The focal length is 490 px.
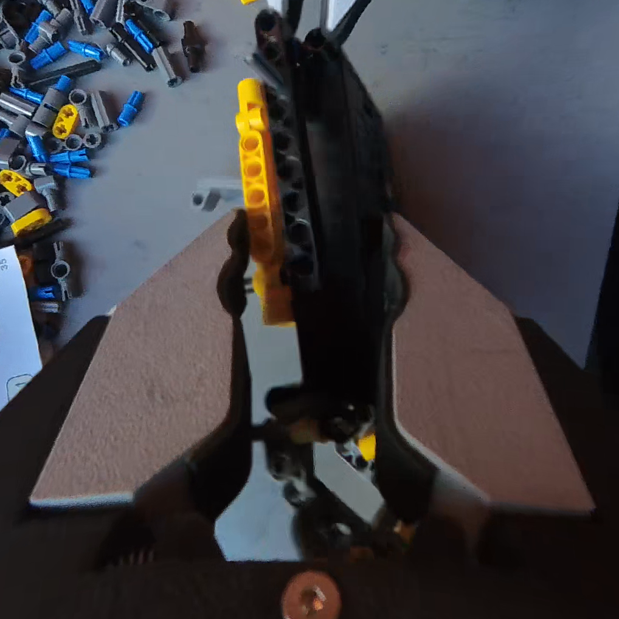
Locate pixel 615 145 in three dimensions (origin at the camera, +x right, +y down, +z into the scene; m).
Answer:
(0.138, -0.076, 0.212)

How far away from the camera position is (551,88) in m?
0.213

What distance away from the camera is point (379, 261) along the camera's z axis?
0.132 metres

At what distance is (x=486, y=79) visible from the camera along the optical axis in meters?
0.213

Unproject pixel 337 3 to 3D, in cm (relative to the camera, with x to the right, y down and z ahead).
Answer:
(0.8, -8.3, 12.3)

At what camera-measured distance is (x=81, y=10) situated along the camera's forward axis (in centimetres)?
20.5

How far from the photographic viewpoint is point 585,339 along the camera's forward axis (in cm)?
20.5

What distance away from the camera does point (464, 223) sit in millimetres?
208

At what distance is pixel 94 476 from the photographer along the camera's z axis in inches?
2.71

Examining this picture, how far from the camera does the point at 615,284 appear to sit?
0.883 feet

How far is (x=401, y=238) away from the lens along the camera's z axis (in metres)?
0.116

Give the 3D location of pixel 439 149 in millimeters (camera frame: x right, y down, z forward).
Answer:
(58, -74, 210)
